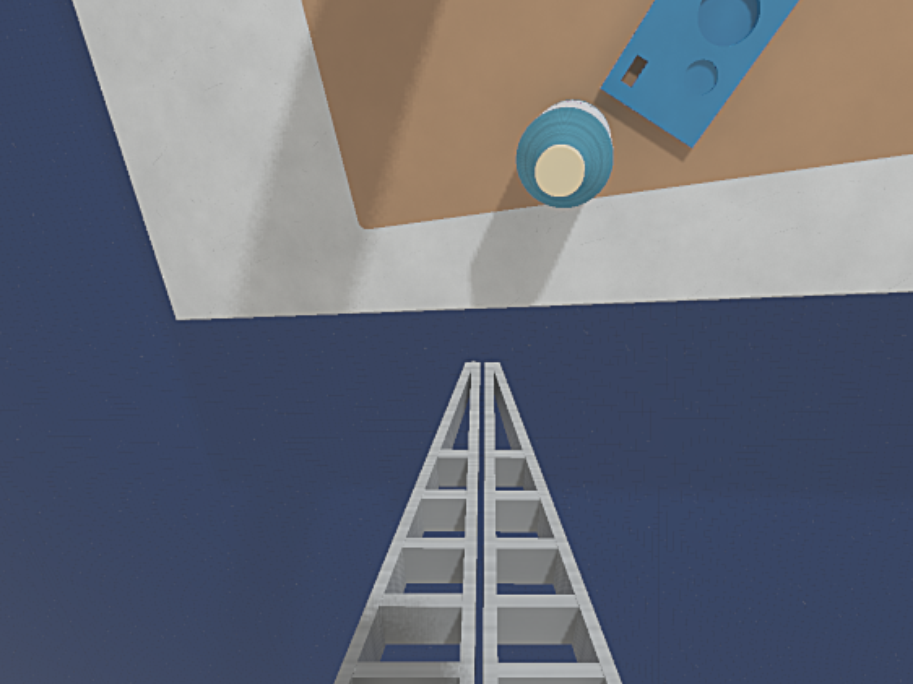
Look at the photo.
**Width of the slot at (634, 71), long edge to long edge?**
11 millimeters

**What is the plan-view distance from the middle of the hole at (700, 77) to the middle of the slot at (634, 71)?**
52 millimeters

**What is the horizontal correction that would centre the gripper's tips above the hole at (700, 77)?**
114 millimeters

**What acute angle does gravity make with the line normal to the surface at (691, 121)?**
0°

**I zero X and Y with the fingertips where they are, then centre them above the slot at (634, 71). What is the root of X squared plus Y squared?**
75 millimeters

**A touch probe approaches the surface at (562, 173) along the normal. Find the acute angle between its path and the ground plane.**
90°

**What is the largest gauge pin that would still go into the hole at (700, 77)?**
27 millimeters

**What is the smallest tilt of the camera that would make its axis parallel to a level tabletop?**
62°

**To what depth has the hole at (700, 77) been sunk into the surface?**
5 millimeters

